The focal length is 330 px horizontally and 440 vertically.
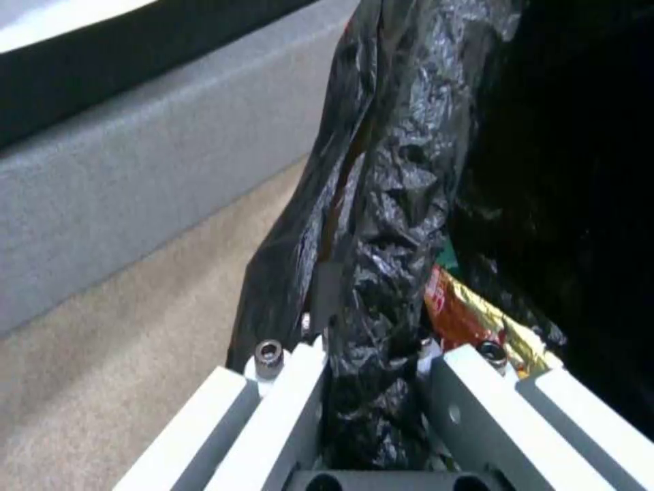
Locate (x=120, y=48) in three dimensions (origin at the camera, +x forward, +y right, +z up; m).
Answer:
(0.272, -0.172, 0.124)

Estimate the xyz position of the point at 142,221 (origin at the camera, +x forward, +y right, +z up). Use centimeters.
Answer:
(39.9, -22.5, 2.5)

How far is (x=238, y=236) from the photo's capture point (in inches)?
18.84

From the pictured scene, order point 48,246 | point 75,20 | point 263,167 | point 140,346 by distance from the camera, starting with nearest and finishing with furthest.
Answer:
1. point 75,20
2. point 48,246
3. point 140,346
4. point 263,167

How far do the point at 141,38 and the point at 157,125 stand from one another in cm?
7.0

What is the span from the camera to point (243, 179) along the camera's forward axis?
482 mm

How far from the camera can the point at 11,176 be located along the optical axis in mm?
272

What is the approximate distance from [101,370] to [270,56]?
0.334 metres

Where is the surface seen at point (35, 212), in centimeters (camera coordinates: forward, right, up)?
(30.4, -27.0, 2.5)

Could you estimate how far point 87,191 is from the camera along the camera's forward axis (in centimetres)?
32.4

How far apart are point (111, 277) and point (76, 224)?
0.324ft

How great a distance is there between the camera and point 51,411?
0.349 metres

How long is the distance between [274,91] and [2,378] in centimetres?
38.8

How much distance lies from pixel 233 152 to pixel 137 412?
25.4cm

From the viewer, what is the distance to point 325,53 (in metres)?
0.459

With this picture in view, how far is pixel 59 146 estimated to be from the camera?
28.3 cm

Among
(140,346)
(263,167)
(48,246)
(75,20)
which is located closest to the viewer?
(75,20)

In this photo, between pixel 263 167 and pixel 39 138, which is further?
pixel 263 167

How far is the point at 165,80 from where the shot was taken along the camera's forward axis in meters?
0.327

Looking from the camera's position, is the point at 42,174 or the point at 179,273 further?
the point at 179,273

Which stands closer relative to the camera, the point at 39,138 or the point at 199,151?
the point at 39,138

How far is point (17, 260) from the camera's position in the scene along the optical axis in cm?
32.2

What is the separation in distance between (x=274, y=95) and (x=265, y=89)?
0.019m
